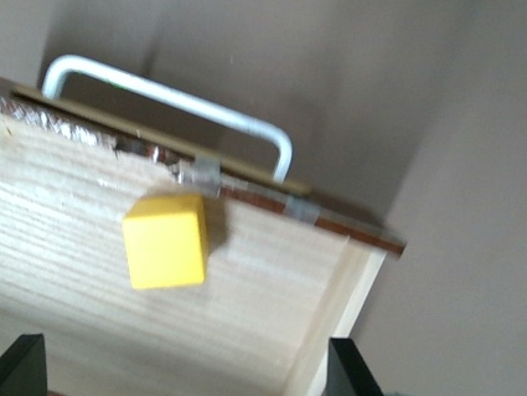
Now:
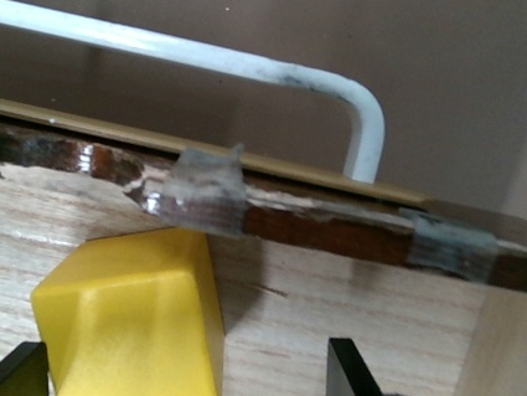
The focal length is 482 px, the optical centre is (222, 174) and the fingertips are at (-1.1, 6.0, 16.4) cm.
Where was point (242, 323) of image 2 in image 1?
[219, 246]
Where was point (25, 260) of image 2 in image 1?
[104, 196]
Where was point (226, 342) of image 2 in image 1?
[210, 256]
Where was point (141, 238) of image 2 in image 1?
[174, 196]
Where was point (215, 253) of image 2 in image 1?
[206, 207]
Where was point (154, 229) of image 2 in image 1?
[180, 192]
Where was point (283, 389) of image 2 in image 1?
[233, 282]
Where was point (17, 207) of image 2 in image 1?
[104, 168]
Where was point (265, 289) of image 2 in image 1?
[230, 229]
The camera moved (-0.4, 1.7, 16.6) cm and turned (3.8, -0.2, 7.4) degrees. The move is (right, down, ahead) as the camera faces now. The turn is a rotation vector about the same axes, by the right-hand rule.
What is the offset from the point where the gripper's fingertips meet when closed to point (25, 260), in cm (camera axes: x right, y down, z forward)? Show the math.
Same point in image 1: (104, 196)
Lens distortion: small
With the camera's turn undone = (104, 196) rotated by (-3.8, 0.2, -7.4) degrees = (111, 243)
Disparity in x = 111 - 25 = 86 px
Pixels from centre = 111 - 222 = -111 px
Depth = (focal length * move right - pixels from centre * move ahead) / disparity = (482 * (-0.4) - (-111) * 16.6) / 86 = (-192.8 - (-1842.6)) / 86 = 1649.8 / 86 = 19.2 cm
Right of the camera = (x - centre x) * depth / focal length = (25 - 222) * 19.2 / 482 = -7.8 cm
Down from the camera = (y - centre y) * depth / focal length = (260 - 174) * 19.2 / 482 = 3.4 cm
From the fingertips = (right, down, depth) - fingertips = (-7.8, 3.4, 19.2) - (-1.1, 6.0, 16.4) = (-6.7, -2.6, 2.8) cm
If I closed now, would that point be between the fingertips? no
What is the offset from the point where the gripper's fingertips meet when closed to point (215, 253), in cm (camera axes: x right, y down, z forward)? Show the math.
Same point in image 1: (206, 207)
Lens distortion: small, but there's too little parallax to triangulate reliably
Depth by eye: about 18.7 cm
Right of the camera = (x - centre x) * depth / focal length = (215 - 222) * 18.7 / 482 = -0.3 cm
Down from the camera = (y - centre y) * depth / focal length = (253 - 174) * 18.7 / 482 = 3.1 cm
From the fingertips = (right, down, depth) - fingertips = (-0.3, 3.1, 18.7) - (-1.1, 6.0, 16.4) = (0.8, -2.9, 2.3) cm
If I closed now, would that point be between the fingertips? no
